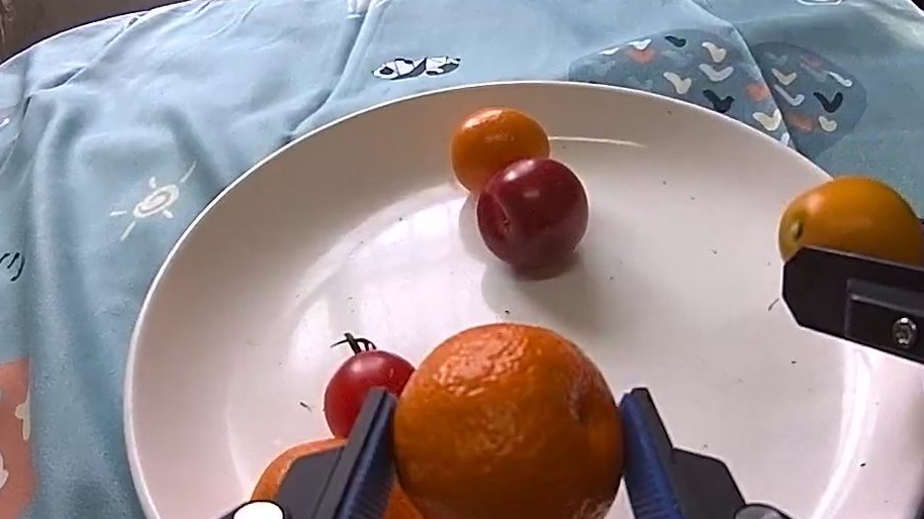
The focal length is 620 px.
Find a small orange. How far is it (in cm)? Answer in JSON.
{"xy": [507, 439], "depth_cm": 9.6}
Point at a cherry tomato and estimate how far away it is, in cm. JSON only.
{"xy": [367, 371], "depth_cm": 16.3}
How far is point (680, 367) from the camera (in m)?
0.193
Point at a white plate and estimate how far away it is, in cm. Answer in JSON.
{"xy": [351, 229], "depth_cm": 24.2}
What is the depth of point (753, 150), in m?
0.243
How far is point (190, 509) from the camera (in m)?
0.134
